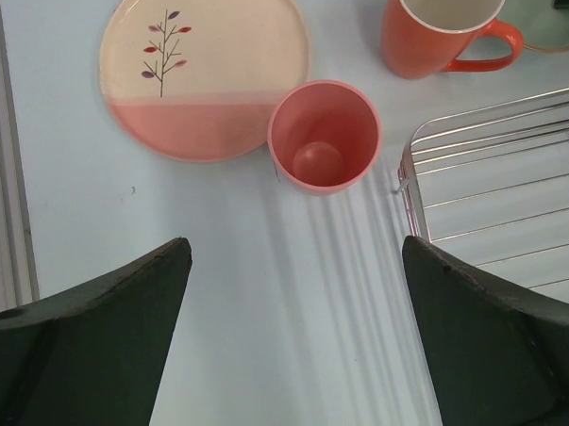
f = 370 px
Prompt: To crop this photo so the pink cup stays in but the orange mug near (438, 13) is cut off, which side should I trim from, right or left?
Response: Right

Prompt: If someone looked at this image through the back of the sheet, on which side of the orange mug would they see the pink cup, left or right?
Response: Right

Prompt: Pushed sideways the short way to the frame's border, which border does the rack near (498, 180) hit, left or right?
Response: Right

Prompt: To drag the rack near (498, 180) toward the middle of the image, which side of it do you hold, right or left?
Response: Left

